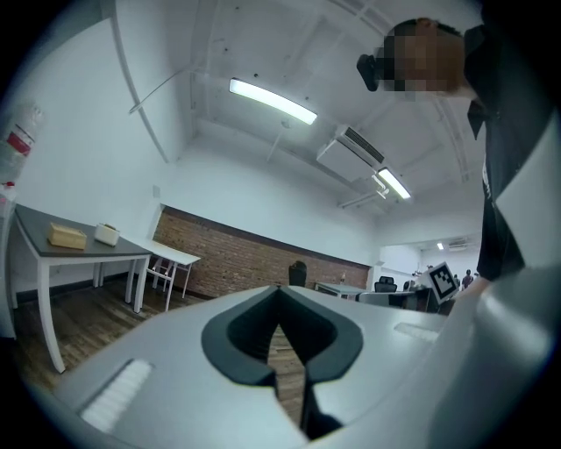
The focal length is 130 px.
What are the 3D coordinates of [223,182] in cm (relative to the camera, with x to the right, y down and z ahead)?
(-97.4, -74.1, 223.3)

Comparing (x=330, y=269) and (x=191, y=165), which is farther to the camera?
(x=330, y=269)

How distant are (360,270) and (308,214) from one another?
2340 mm

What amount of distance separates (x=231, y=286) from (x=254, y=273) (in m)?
0.47

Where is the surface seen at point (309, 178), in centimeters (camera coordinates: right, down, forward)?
(74.0, -104.6, 290.7)

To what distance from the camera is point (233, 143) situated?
7.760ft

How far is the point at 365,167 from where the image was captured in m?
1.79

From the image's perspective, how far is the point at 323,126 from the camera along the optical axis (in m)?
1.77

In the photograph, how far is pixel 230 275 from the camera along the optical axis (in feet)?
7.11

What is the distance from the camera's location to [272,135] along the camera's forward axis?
2197 mm

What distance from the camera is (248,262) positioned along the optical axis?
7.573 ft

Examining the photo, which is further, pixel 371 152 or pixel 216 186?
pixel 216 186

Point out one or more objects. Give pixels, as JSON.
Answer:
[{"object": "tan box", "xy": [66, 234]}]

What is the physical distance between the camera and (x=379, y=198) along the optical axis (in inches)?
116.32

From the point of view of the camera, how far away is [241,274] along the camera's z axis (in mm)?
2235

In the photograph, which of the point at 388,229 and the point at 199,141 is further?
the point at 388,229

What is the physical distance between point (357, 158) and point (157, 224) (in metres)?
3.37

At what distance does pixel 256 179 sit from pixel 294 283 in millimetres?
1986
